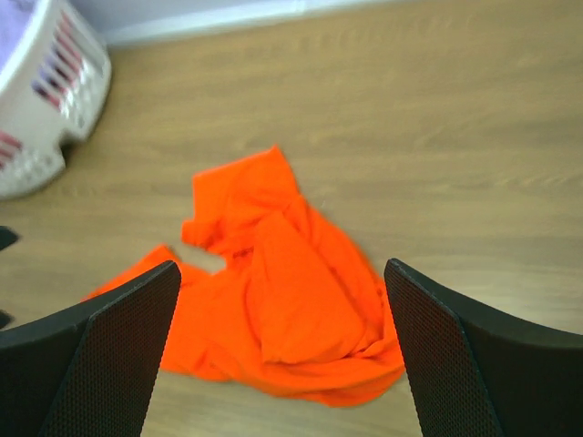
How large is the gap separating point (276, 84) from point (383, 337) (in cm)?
38.1

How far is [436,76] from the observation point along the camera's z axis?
0.44 meters

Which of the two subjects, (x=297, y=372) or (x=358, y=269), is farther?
(x=358, y=269)

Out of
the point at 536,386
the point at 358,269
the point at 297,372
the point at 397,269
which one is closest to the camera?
the point at 536,386

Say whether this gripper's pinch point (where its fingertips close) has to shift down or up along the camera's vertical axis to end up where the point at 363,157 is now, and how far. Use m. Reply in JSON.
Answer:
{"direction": "up", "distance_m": 0.097}

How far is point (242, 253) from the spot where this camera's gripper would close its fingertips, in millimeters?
279

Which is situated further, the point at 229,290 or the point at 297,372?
the point at 229,290

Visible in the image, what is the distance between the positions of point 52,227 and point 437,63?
620mm

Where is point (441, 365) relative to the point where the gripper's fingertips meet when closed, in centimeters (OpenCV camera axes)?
(4.5, 1.9, -5.5)

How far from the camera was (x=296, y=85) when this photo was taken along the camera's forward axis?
0.51 m

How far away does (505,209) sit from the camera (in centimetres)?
36.2

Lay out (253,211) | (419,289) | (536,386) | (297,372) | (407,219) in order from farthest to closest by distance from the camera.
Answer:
1. (253,211)
2. (407,219)
3. (297,372)
4. (419,289)
5. (536,386)

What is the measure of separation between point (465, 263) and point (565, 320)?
92 millimetres

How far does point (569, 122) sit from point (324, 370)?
0.36 m

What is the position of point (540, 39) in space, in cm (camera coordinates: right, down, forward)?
(29.1, -21.4, 41.8)

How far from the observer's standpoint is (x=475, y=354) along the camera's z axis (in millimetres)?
75

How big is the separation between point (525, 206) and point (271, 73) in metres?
0.38

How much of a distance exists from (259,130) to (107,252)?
0.28 meters

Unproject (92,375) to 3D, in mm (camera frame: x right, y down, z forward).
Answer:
(-49, 38, 86)

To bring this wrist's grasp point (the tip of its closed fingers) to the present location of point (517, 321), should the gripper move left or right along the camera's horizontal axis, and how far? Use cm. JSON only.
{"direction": "right", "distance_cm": 5.9}

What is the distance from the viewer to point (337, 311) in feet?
1.08

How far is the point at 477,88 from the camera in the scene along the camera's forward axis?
42.0 cm

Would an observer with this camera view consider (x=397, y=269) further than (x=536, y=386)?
Yes

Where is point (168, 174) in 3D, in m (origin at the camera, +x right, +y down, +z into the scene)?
(-0.186, -0.068, 0.528)

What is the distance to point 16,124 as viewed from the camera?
0.50m

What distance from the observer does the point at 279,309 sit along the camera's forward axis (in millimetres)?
343

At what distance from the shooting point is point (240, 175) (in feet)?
1.54
